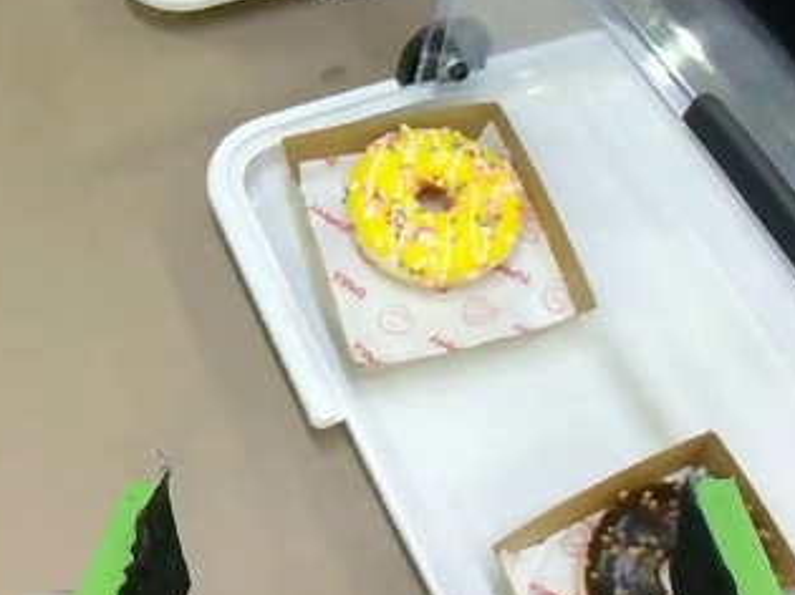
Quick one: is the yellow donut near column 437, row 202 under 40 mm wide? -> nope
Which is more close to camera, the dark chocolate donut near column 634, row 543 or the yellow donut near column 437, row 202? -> the dark chocolate donut
